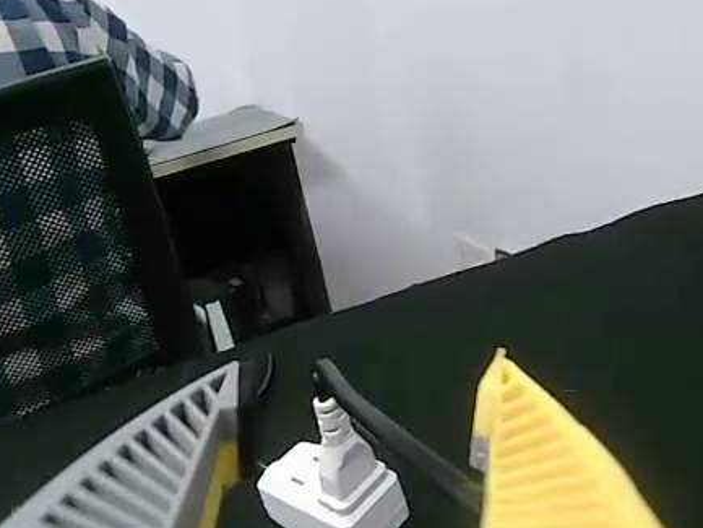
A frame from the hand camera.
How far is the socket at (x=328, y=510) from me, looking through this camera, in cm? Maybe 23.7 centimeters.
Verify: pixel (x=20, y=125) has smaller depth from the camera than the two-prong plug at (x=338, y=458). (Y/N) N
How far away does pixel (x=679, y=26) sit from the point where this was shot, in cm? Approximately 92.7 centimeters.
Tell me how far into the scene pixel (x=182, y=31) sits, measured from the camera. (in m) The depth is 1.565 meters.
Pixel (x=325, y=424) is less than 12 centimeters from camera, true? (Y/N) N
